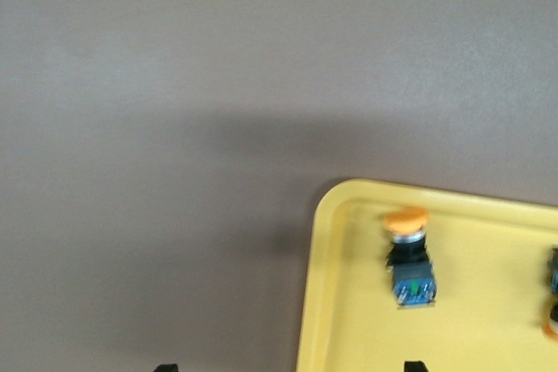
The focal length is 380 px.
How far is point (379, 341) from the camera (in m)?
0.375
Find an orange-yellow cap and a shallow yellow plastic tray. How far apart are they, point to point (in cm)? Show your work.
Orange-yellow cap: at (405, 222), depth ~ 30.9 cm
Shallow yellow plastic tray: at (488, 355), depth ~ 35.9 cm
Gap across the image ~ 15.5 cm
Depth gap = 35.9 - 30.9 = 5.0 cm
Straight-line distance = sqrt(gap across the image**2 + depth gap**2) = sqrt(15.5**2 + 5.0**2) = 16.3 cm
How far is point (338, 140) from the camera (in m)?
0.326
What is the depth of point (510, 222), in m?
0.320
